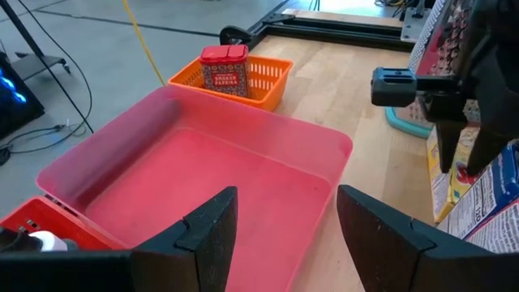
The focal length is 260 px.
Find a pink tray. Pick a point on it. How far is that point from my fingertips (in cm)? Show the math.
Where the fingertips would meet: at (286, 194), depth ≈ 11.0 cm
Pink tray: at (191, 143), depth ≈ 35.7 cm
Forward = object depth - fingertip depth = 35.7 - 11.0 = 24.7 cm
Right of the fingertips ≈ -10.5 cm
Down from the fingertips ≈ -2.6 cm
Total distance = sqrt(forward^2 + right^2 + down^2) = sqrt(24.7^2 + (-10.5)^2 + (-2.6)^2) = 27.0 cm
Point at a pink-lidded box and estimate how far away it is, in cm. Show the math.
Position in the image: (222, 57)
Opposite edges: (202, 71), (247, 70)
Size in pixels = sqrt((247 - 202)^2 + (71 - 70)^2) = 45 px
Physical size ≈ 6.3 cm
Distance from the camera = focal length * physical size / size in pixels = 260 * 6.3 / 45 = 36.4 cm
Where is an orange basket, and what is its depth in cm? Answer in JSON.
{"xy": [268, 74], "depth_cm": 40.9}
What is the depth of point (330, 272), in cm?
22.9
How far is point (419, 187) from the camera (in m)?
0.285
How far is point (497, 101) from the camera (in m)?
0.160
